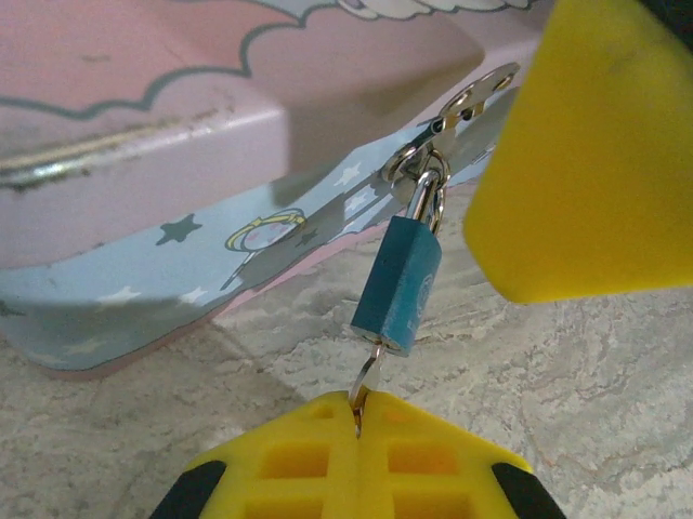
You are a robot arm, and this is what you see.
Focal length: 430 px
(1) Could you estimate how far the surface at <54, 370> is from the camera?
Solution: It's roughly 8.4cm from the lens.
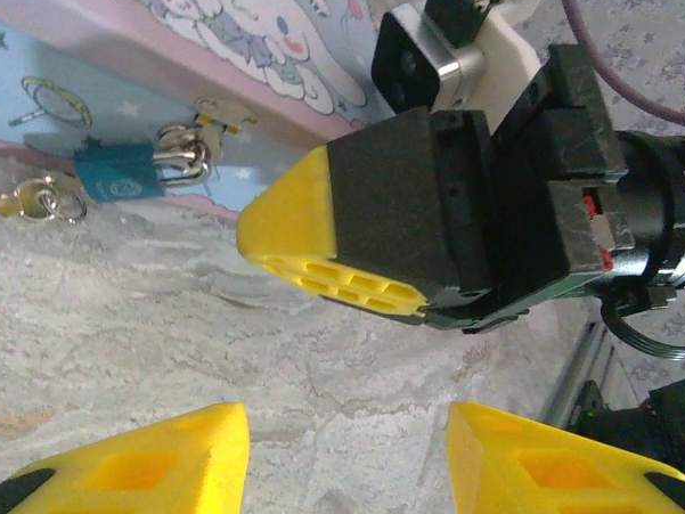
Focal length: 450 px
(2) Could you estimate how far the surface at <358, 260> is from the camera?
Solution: It's roughly 11.9cm from the lens.
